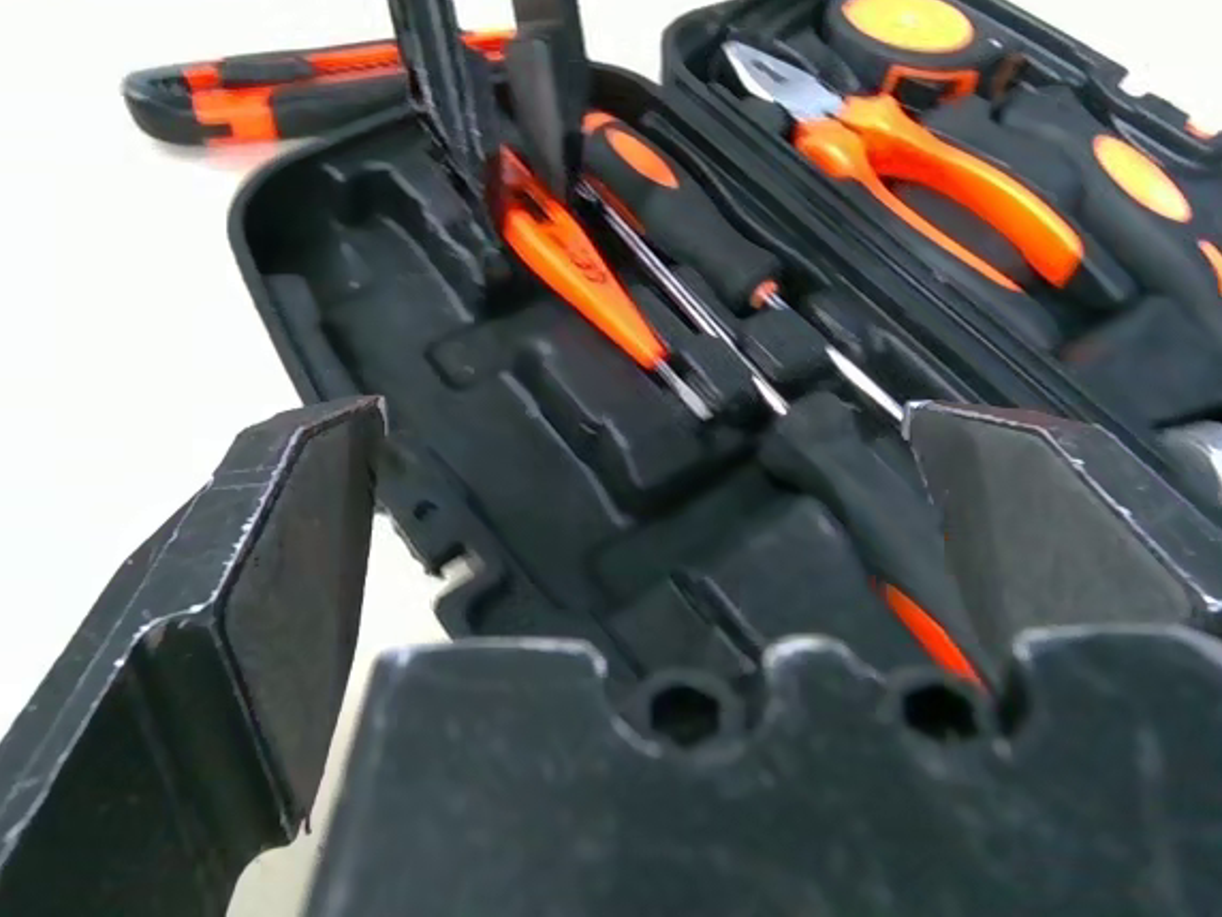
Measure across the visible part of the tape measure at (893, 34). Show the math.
True span ≈ 5.8 cm
Edge pixels: (833, 0), (979, 83)
Span in pixels = √((979 - 833)² + (83 - 0)²) = 168 px
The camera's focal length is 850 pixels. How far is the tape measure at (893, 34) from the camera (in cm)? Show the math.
Depth = focal length × true span / span in pixels = 850 × 5.8 / 168 = 29.3 cm
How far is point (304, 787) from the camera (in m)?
0.069
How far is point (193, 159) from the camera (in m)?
0.273
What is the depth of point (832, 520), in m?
0.189
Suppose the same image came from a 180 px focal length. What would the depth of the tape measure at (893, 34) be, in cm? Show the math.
Depth = focal length × true span / span in pixels = 180 × 5.8 / 168 = 6.2 cm
